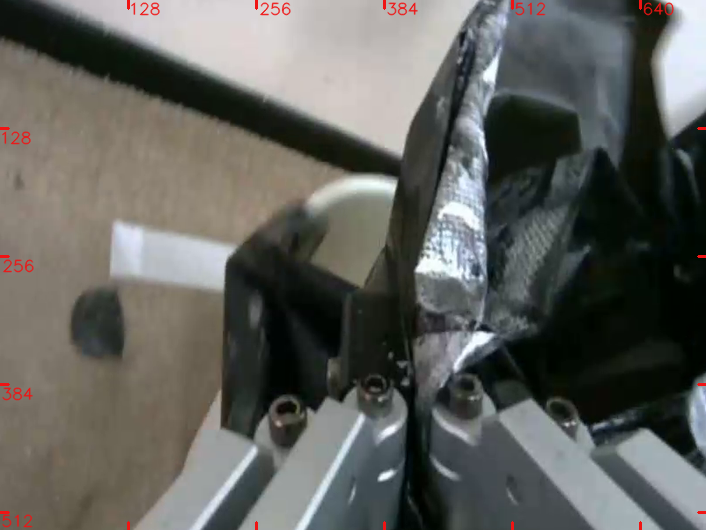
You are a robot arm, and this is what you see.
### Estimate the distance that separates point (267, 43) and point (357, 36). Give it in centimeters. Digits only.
11.5

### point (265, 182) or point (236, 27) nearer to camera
point (236, 27)

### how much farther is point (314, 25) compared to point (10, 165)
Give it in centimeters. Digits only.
11.1

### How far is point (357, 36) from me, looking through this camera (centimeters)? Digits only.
56.0

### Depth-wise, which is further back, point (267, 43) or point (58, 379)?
point (267, 43)

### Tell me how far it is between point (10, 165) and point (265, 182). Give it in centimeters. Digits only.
29.0

